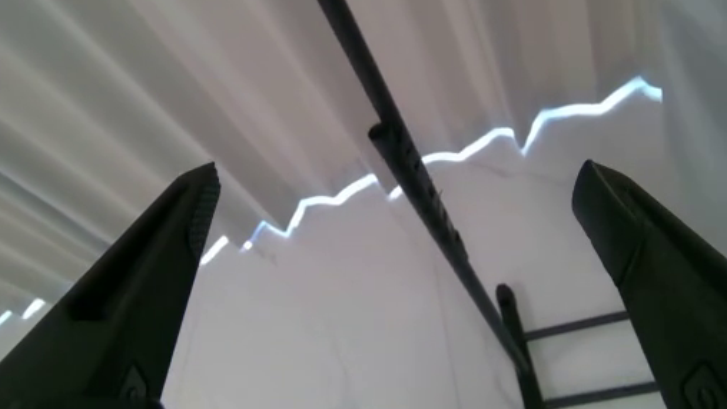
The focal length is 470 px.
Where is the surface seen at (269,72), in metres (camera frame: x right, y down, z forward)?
(-0.228, -0.322, 1.121)

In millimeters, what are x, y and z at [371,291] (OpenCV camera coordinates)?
(21, 234, 1259)

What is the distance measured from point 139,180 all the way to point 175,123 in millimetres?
252

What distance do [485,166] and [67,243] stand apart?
136.0 centimetres

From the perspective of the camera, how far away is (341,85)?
3.767ft

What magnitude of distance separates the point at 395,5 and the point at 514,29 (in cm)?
30.1

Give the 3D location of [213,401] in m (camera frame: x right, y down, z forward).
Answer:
(-0.406, 0.535, 1.267)

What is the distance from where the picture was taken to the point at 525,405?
3.011 ft

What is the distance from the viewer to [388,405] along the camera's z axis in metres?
1.063

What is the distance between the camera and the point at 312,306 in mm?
1309

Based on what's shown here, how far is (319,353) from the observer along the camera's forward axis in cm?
121.5

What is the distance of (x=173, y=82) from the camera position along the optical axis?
113.2cm

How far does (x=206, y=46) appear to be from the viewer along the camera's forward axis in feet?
3.497

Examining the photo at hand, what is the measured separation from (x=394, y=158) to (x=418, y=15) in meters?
0.702

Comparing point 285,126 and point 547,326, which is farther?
point 285,126

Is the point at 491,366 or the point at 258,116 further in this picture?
the point at 258,116

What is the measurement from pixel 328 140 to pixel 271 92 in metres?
0.218

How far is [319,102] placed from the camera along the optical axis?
118.7cm

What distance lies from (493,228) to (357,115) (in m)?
0.458

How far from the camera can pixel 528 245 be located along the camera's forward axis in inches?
44.62

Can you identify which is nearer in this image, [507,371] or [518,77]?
[507,371]
